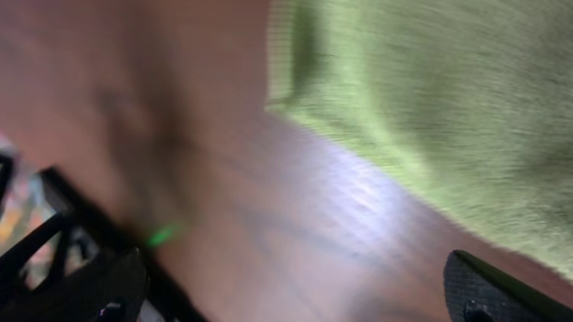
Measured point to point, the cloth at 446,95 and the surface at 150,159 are 9.5 inches apart.
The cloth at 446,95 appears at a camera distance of 4.8 inches.
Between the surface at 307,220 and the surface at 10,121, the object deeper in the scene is the surface at 10,121.
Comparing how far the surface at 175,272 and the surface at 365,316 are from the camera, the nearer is the surface at 365,316.
